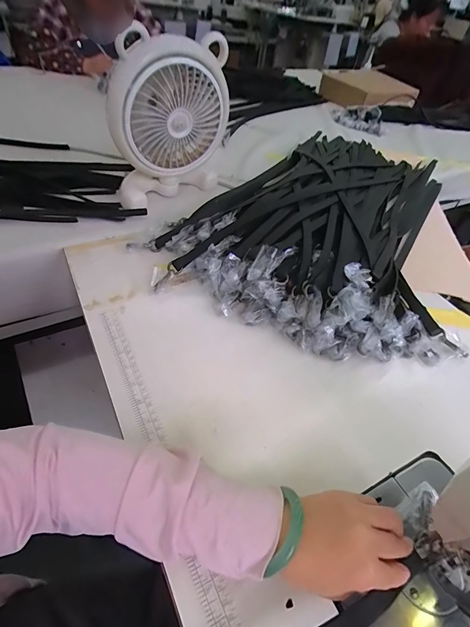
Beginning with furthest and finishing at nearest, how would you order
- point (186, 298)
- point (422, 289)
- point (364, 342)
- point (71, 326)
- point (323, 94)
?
1. point (323, 94)
2. point (71, 326)
3. point (422, 289)
4. point (186, 298)
5. point (364, 342)

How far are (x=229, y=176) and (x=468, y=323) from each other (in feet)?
1.906

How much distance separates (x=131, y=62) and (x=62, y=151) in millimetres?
462

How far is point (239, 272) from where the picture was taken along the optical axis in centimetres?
47.7

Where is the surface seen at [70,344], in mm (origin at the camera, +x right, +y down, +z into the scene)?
(-370, 70, 775)

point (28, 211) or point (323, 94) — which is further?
point (323, 94)

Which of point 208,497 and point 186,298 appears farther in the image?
point 186,298

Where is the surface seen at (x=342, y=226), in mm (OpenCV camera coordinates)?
(176, -143, 566)

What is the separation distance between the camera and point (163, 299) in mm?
504

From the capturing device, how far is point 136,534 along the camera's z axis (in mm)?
273

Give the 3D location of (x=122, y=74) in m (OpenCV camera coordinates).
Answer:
(-0.175, -0.370, 0.534)

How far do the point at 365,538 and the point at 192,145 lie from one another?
729 millimetres

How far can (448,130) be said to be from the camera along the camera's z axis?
1390mm

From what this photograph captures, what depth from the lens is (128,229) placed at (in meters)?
0.619

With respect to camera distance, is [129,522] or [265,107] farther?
[265,107]

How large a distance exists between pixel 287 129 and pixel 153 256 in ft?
2.331

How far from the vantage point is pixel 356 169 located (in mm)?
802

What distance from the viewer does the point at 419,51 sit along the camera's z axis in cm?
145.1

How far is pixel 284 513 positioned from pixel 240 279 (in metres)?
0.289

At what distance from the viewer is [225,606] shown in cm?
27.2

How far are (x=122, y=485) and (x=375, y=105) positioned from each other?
153.3 centimetres

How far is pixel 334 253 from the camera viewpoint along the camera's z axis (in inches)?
20.04

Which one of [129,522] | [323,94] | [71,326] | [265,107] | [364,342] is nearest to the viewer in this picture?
[129,522]
